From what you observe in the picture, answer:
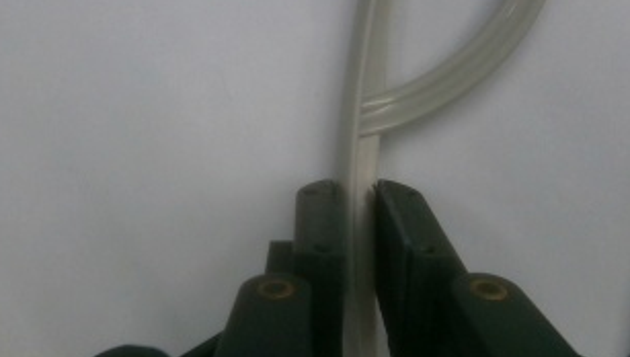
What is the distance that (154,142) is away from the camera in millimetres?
113

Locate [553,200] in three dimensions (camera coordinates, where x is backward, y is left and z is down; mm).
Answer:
(-93, -50, 5)

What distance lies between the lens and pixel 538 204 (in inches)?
3.65

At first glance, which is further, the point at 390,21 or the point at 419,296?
the point at 390,21

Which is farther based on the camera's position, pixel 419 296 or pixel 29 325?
pixel 29 325

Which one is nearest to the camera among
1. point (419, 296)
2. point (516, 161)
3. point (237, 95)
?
point (419, 296)

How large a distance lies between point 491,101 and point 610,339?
5.5cm

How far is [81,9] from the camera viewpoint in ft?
0.395

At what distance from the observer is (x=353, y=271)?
0.090 metres

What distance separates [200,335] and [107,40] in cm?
8.1

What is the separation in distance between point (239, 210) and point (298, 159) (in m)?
0.020

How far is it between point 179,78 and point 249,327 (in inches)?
3.09

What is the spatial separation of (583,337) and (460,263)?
4.0cm

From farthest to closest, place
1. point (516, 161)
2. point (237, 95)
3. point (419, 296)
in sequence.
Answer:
point (237, 95) > point (516, 161) > point (419, 296)

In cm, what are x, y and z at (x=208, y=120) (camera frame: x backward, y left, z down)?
(-11.4, 2.7, -1.5)

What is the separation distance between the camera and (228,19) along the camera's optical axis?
120 millimetres

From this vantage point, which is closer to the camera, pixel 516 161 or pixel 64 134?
pixel 516 161

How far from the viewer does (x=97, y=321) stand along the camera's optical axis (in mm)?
109

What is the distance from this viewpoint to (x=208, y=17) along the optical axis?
0.120 m

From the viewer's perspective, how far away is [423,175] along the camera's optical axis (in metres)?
0.094

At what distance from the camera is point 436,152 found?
3.71 inches

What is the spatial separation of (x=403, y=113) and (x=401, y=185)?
0.60 inches

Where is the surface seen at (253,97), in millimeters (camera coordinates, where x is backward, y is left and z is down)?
(-115, 16, -21)
